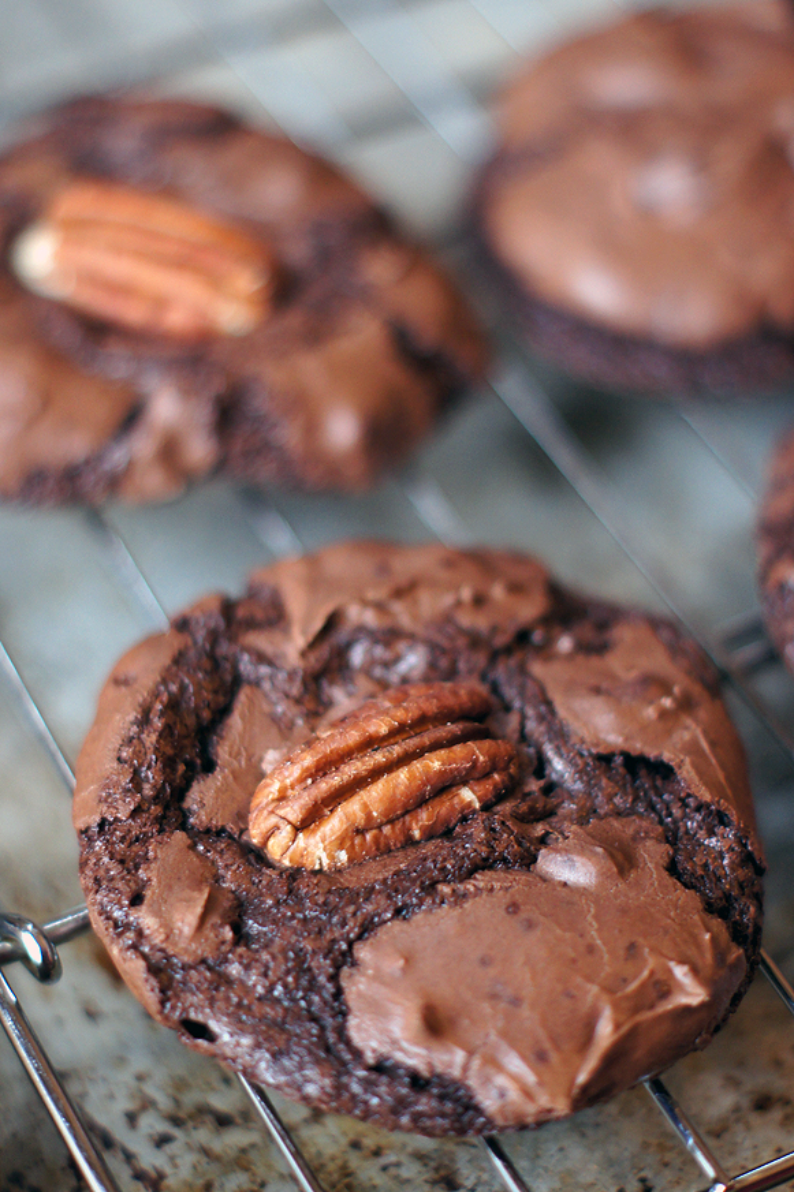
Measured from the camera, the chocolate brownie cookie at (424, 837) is 19.4 centimetres away.
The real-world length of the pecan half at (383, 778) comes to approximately 2.9 centimetres.
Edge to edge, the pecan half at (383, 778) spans 1.6 centimetres.
